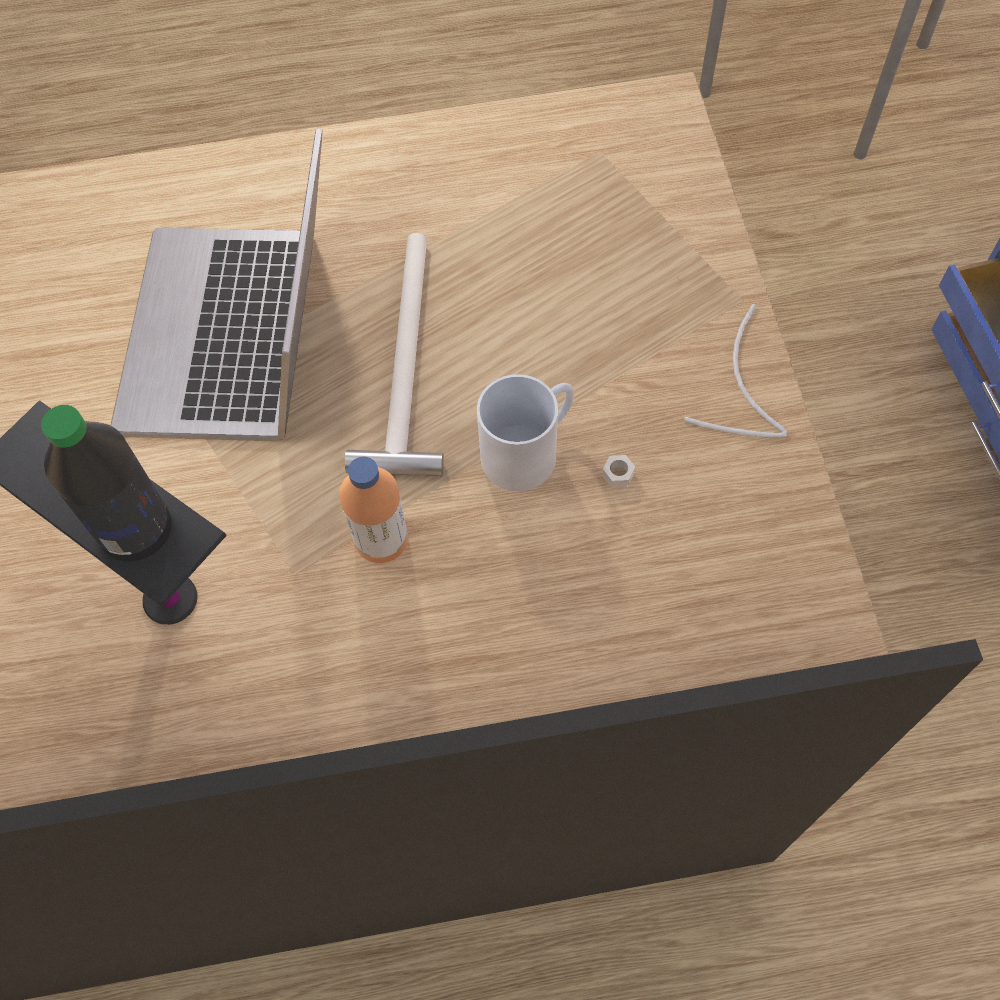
Prompt: Measure how far the mug near (520,421) and the laptop near (218,330) are from each other.
(A) 39 cm
(B) 26 cm
(C) 59 cm
Response: (A) 39 cm

Prompt: please estimate depth for the hammer near (405,378)
(A) 40 cm
(B) 75 cm
(C) 141 cm
Response: (C) 141 cm

Prompt: I want to know how far the laptop near (218,330) is from the camera.
(A) 146 cm
(B) 91 cm
(C) 233 cm
(D) 373 cm
Response: (A) 146 cm

